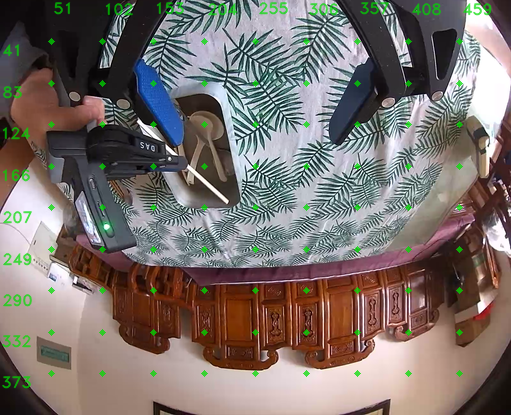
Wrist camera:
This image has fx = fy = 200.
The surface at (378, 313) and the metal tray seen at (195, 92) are 1600 mm apart.
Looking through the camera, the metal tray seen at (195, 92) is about 201 mm away.
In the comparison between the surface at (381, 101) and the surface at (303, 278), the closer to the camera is the surface at (381, 101).
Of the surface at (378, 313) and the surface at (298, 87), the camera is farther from the surface at (378, 313).
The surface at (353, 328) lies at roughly 1014 mm from the camera.
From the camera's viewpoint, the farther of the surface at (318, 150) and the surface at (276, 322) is the surface at (276, 322).
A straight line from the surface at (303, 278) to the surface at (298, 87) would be 1144 mm long.
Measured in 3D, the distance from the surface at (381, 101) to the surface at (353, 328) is 1477 mm.
